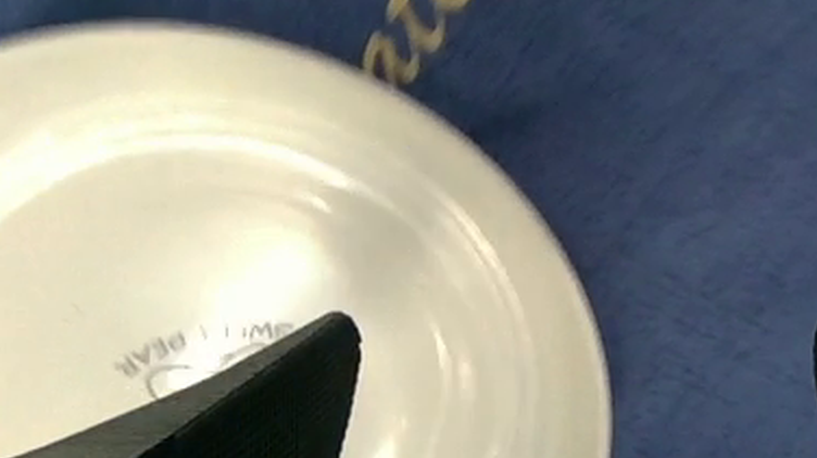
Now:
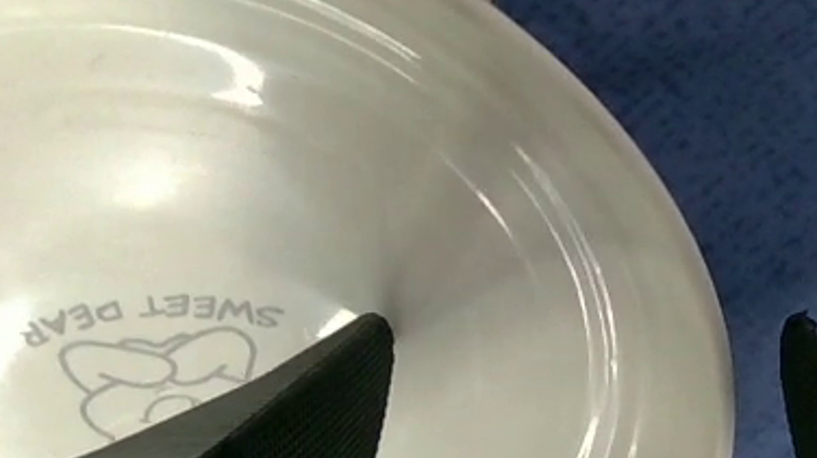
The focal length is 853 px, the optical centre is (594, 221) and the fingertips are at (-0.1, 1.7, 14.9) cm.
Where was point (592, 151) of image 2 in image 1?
[489, 192]
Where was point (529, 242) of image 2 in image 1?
[457, 261]
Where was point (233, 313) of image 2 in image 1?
[259, 333]
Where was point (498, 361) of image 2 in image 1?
[447, 353]
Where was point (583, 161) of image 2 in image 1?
[484, 199]
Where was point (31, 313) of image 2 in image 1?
[127, 350]
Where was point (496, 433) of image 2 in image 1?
[453, 409]
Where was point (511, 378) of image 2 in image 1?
[457, 365]
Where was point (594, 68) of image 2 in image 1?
[471, 127]
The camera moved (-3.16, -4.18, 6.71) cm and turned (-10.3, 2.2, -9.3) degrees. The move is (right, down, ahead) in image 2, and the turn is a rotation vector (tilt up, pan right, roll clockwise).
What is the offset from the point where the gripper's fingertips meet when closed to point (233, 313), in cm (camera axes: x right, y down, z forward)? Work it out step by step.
Same point in image 1: (259, 333)
Lens distortion: small
Without the rotation = (259, 333) rotated by (10.3, -2.2, 9.3) degrees = (220, 121)
Disparity in y = 121 - 313 = -192 px
Pixels from centre = 121 - 221 = -100 px
Depth = (focal length · move down - pixels from centre · move ahead) / disparity = (853 · (-4.18) - (-100) · 6.71) / (-192) = (-3565.54 - (-671)) / (-192) = -2894.54 / (-192) = 15.1 cm
Right of the camera = (x - centre x) · depth / focal length = (233 - 594) · 15.1 / 853 = -6.4 cm
Down from the camera = (y - centre y) · depth / focal length = (313 - 221) · 15.1 / 853 = 1.6 cm
From the fingertips = (right, down, depth) - fingertips = (-6.4, 1.6, 15.1) - (-0.1, 1.7, 14.9) = (-6.3, -0.1, 0.2) cm
If I closed now, would that point be between the fingertips? no
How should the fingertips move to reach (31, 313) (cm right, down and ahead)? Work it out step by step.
Same point in image 1: (127, 350)
Lens distortion: small
Without the rotation = (127, 350) rotated by (10.3, -2.2, 9.3) degrees = (82, 116)
Disparity in y = 116 - 313 = -197 px
Pixels from centre = 116 - 221 = -105 px
Depth = (focal length · move down - pixels from centre · move ahead) / disparity = (853 · (-4.18) - (-105) · 6.71) / (-197) = (-3565.54 - (-704.55)) / (-197) = -2860.99 / (-197) = 14.5 cm
Right of the camera = (x - centre x) · depth / focal length = (31 - 594) · 14.5 / 853 = -9.6 cm
Down from the camera = (y - centre y) · depth / focal length = (313 - 221) · 14.5 / 853 = 1.6 cm
From the fingertips = (right, down, depth) - fingertips = (-9.6, 1.6, 14.5) - (-0.1, 1.7, 14.9) = (-9.5, -0.1, -0.4) cm
If I closed now, would that point be between the fingertips? no
